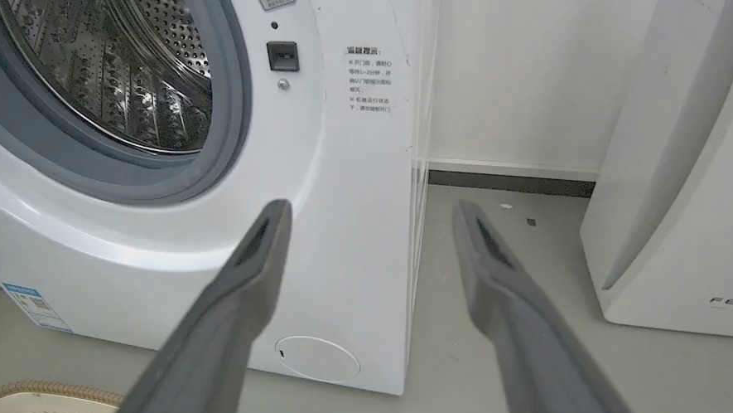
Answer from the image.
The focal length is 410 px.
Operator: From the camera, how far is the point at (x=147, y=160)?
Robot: approx. 49 cm
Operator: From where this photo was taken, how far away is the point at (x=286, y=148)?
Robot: approx. 36 cm
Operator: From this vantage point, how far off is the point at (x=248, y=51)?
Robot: approx. 31 cm
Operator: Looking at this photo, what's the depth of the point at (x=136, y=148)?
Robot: approx. 51 cm
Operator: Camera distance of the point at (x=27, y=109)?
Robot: approx. 45 cm
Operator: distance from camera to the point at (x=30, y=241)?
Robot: approx. 50 cm
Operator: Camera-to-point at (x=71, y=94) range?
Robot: approx. 50 cm
